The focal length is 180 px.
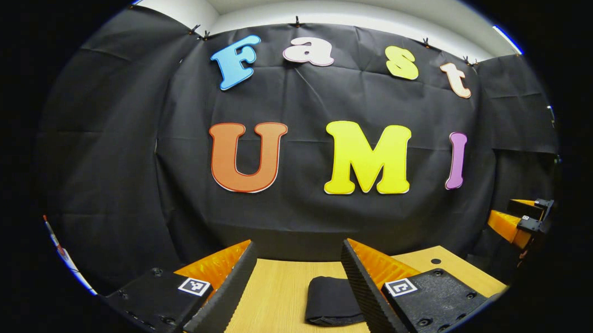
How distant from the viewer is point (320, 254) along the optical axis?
0.610 m

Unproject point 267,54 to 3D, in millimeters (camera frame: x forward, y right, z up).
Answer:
(631, -132, 559)

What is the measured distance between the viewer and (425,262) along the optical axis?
465mm

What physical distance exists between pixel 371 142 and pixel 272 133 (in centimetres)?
35.8

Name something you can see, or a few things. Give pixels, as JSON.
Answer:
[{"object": "pale wooden worktop", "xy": [277, 312]}]

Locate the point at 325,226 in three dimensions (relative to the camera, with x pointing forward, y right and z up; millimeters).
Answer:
(605, 104, -248)

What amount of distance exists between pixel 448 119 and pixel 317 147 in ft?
1.938

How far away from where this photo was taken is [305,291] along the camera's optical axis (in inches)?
16.22

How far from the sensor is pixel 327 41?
0.605 metres

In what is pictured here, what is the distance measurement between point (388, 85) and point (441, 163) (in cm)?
41.8

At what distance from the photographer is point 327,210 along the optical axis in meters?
0.602

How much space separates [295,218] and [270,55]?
0.773 metres

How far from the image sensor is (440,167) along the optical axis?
20.79 inches

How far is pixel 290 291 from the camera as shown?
408mm

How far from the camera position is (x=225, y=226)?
24.54 inches
